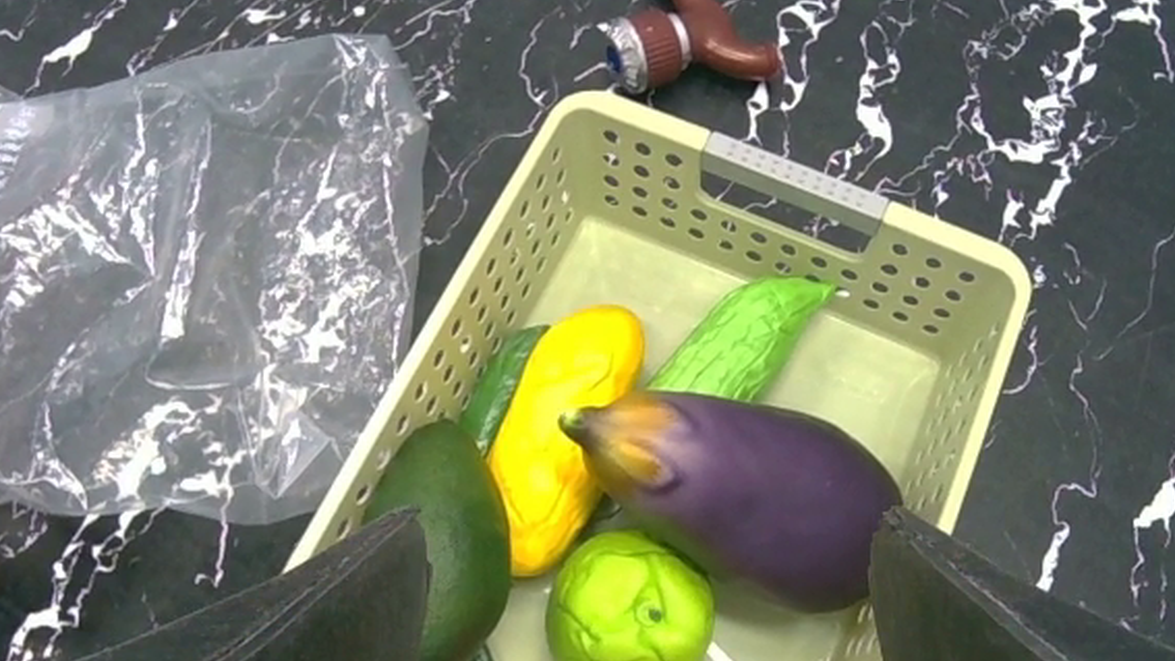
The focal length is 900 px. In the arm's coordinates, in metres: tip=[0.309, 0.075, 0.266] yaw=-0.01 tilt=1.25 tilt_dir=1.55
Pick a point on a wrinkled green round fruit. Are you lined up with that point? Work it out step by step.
Wrinkled green round fruit: pixel (628, 606)
Spot straight below the gripper: (638, 651)
Offset right in the image ≈ -0.003 m
Offset up in the image ≈ 0.016 m
Image right, in the arm's axes = (cos(yaw), sin(yaw)) = (cos(-0.01), sin(-0.01)) = (1.000, -0.010)
Image up, in the arm's axes = (-sin(yaw), cos(yaw)) = (0.010, 1.000)
Move = offset right × image right + offset up × image up = -0.003 × (1.000, -0.010) + 0.016 × (0.010, 1.000) = (-0.003, 0.016) m
Target = tip + move = (0.309, 0.075) + (-0.003, 0.016) = (0.306, 0.091) m
Distance to move = √((-0.003)² + 0.016²) = 0.016 m
Lined up (within 0.02 m)? 0.016 < 0.02, so yes
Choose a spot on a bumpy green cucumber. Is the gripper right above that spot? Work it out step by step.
Bumpy green cucumber: pixel (726, 363)
Spot straight below the gripper: (638, 651)
Offset right in the image ≈ 0.038 m
Offset up in the image ≈ 0.119 m
Image right, in the arm's axes = (cos(yaw), sin(yaw)) = (cos(-0.01), sin(-0.01)) = (1.000, -0.010)
Image up, in the arm's axes = (-sin(yaw), cos(yaw)) = (0.010, 1.000)
Move = offset right × image right + offset up × image up = 0.038 × (1.000, -0.010) + 0.119 × (0.010, 1.000) = (0.039, 0.119) m
Target = tip + move = (0.309, 0.075) + (0.039, 0.119) = (0.348, 0.194) m
Distance to move = √(0.039² + 0.119²) = 0.125 m
Lined up (within 0.02 m)? 0.125 ≥ 0.02, so no
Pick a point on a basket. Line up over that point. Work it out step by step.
Basket: pixel (610, 233)
Spot straight below the gripper: (638, 651)
Offset right in the image ≈ -0.012 m
Offset up in the image ≈ 0.208 m
Image right, in the arm's axes = (cos(yaw), sin(yaw)) = (cos(-0.01), sin(-0.01)) = (1.000, -0.010)
Image up, in the arm's axes = (-sin(yaw), cos(yaw)) = (0.010, 1.000)
Move = offset right × image right + offset up × image up = -0.012 × (1.000, -0.010) + 0.208 × (0.010, 1.000) = (-0.010, 0.208) m
Target = tip + move = (0.309, 0.075) + (-0.010, 0.208) = (0.299, 0.283) m
Distance to move = √((-0.010)² + 0.208²) = 0.208 m
Lined up before the move (within 0.02 m)? 0.208 ≥ 0.02, so no
